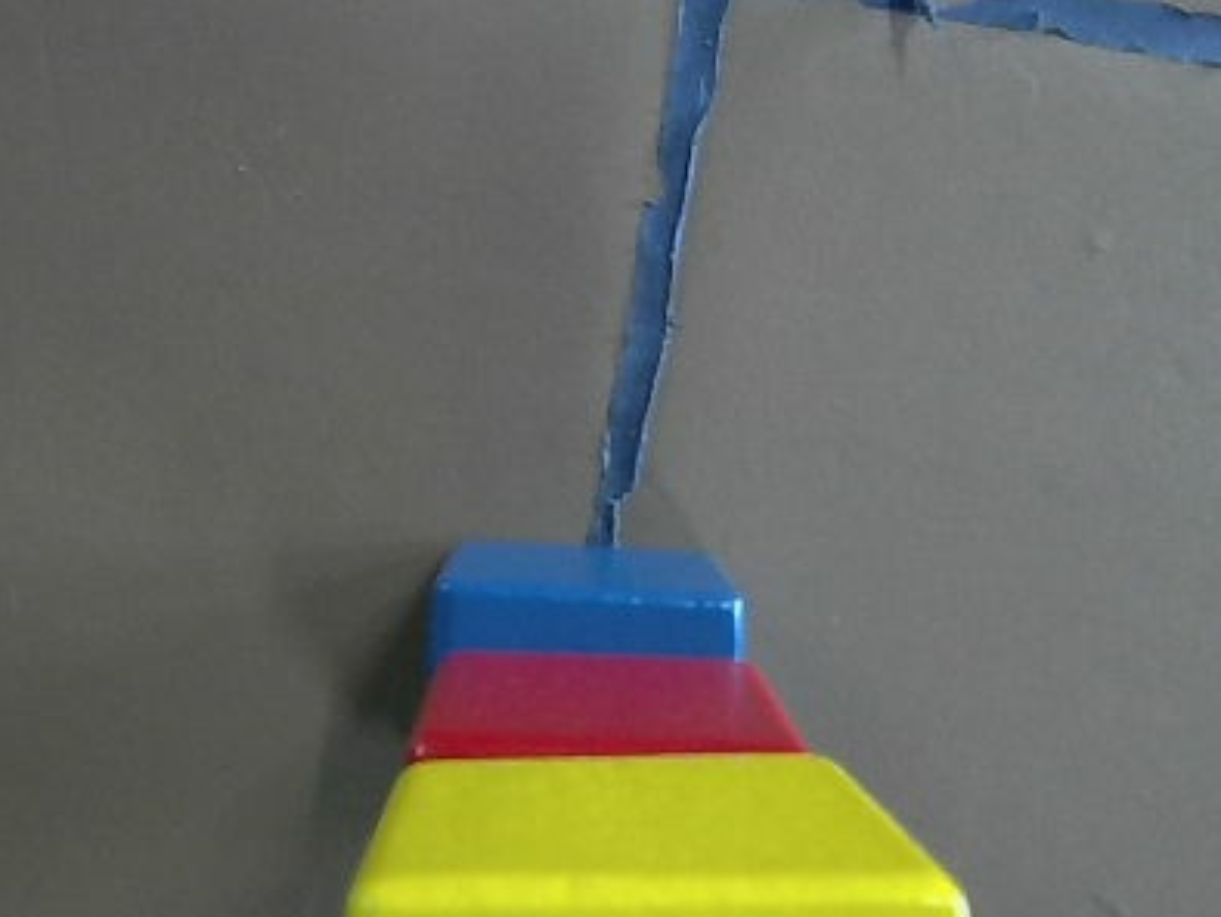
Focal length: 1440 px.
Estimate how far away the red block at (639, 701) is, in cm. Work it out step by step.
Actual size: about 4.9 cm
Edges: (424, 706), (774, 698)
Size in pixels = sqrt((774 - 424)^2 + (706 - 698)^2) = 350 px
Distance = focal length * actual size / size in pixels = 1440 * 4.9 / 350 = 20.2 cm
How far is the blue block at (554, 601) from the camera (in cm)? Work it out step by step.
Actual size: about 4.9 cm
Edges: (431, 604), (740, 598)
Size in pixels = sqrt((740 - 431)^2 + (604 - 598)^2) = 309 px
Distance = focal length * actual size / size in pixels = 1440 * 4.9 / 309 = 22.8 cm
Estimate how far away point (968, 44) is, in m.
0.273
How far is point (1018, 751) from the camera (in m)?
0.279
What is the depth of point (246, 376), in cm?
27.6
